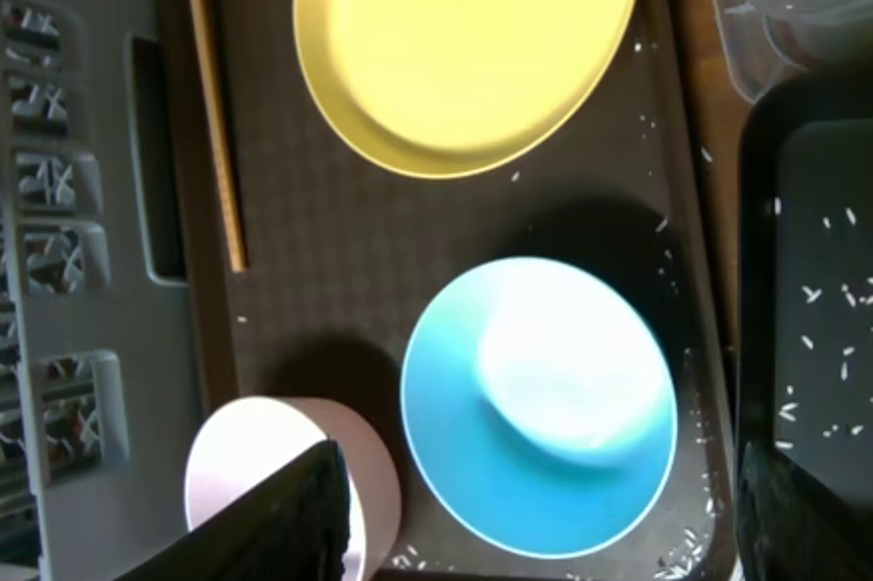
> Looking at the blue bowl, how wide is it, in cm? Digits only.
11.6
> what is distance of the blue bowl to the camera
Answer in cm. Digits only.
30.0
